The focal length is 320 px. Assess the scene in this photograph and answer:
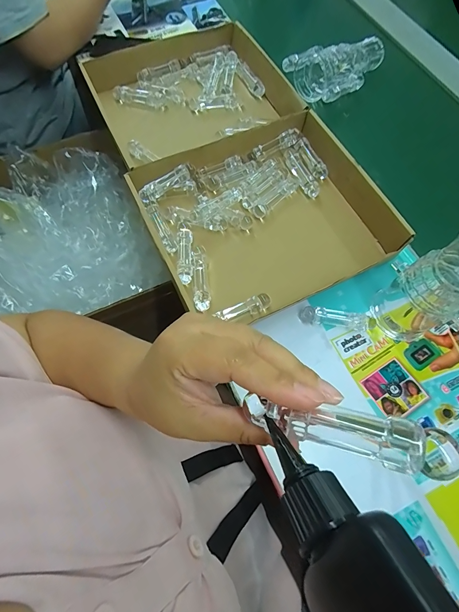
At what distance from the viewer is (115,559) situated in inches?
7.78

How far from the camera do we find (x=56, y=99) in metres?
0.77

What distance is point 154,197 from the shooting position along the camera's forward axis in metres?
0.48

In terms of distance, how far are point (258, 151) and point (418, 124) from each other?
1.079 ft

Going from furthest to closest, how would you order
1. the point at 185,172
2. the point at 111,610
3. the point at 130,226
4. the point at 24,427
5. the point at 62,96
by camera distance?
the point at 62,96, the point at 130,226, the point at 185,172, the point at 24,427, the point at 111,610

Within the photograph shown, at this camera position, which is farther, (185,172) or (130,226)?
(130,226)

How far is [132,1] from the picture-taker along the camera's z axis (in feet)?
2.40

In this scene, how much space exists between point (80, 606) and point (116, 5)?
0.98 m

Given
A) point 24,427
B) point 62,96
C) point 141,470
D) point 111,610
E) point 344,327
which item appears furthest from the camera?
point 62,96

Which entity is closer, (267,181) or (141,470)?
(141,470)

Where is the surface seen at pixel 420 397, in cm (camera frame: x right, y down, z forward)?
(23.9, 11.4, 39.9)

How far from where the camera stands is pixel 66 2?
0.61 meters

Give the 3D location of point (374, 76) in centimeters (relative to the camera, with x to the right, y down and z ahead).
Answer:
(29.1, -46.1, 64.1)

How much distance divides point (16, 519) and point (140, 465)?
0.09 m

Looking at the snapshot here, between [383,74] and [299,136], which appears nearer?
[299,136]

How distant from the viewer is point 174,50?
1.989ft

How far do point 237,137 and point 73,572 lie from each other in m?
0.53

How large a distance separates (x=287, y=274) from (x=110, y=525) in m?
0.38

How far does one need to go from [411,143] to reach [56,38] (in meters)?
0.70

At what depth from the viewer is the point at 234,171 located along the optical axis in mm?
513

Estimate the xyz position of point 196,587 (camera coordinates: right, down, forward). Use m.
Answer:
(-0.022, 0.189, 0.214)

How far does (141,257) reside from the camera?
0.66 meters

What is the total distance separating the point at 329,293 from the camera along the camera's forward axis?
45.1 centimetres
